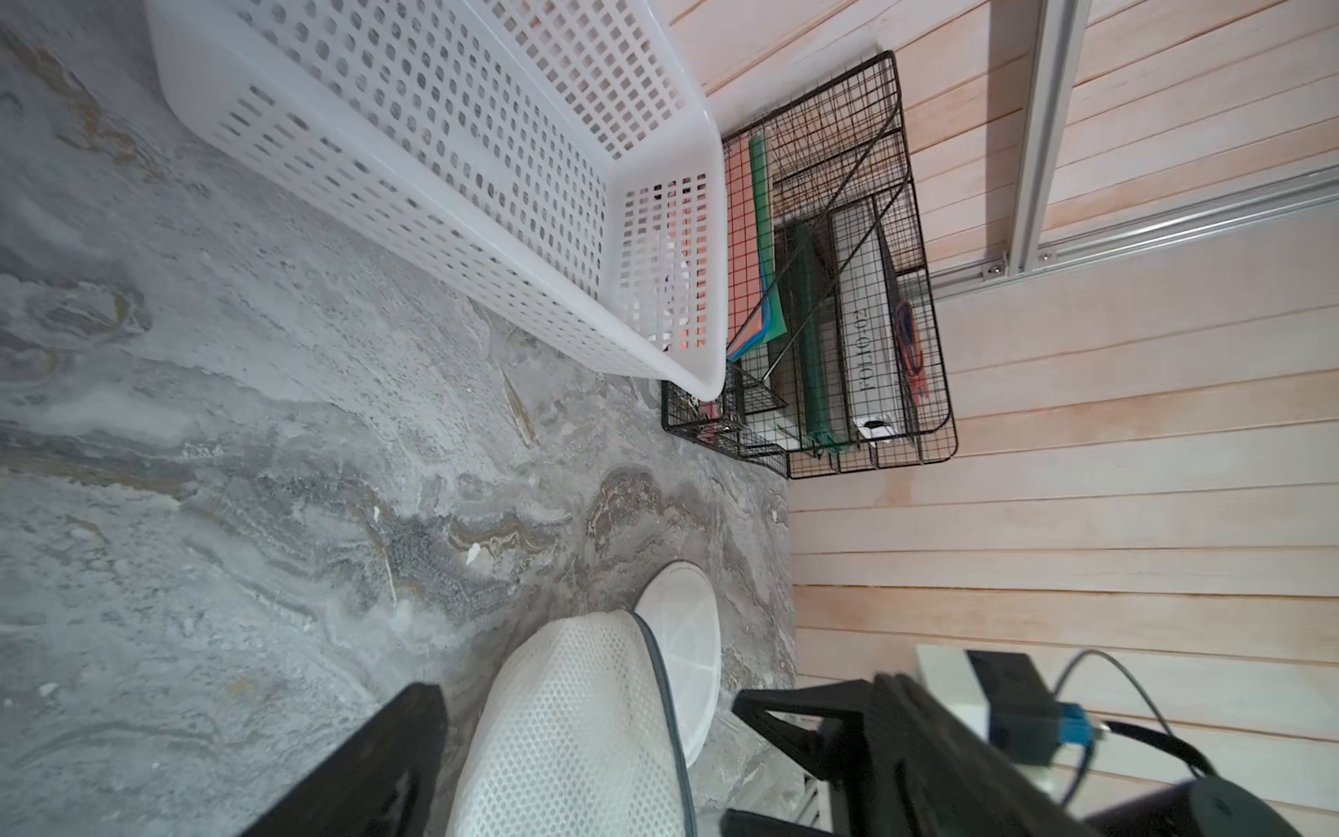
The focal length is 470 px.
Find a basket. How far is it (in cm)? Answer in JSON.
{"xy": [834, 399], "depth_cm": 57.6}
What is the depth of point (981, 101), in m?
0.488
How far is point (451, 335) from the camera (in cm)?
28.7
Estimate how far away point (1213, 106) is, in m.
0.497
